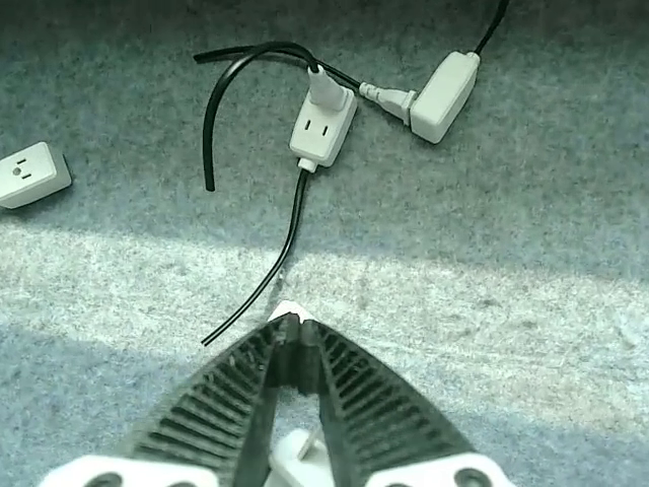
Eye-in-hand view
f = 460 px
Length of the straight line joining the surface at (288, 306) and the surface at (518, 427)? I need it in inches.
5.9 inches
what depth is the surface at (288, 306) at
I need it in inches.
11.2 inches
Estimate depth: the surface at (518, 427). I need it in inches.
10.2 inches
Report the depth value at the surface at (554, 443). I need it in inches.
10.1 inches
